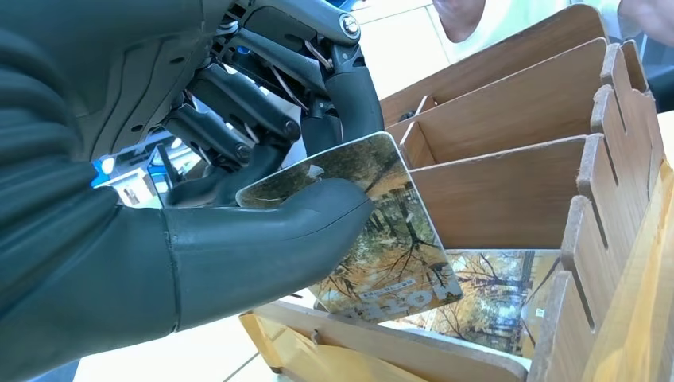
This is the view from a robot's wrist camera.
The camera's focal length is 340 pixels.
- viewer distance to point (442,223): 5.8 in
